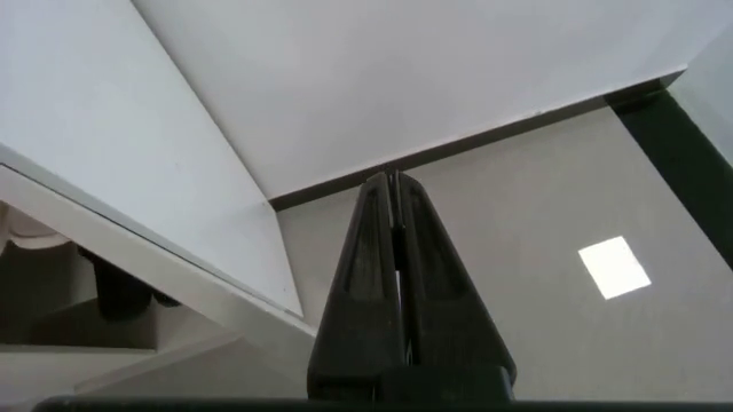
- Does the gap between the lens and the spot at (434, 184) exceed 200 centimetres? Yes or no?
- no
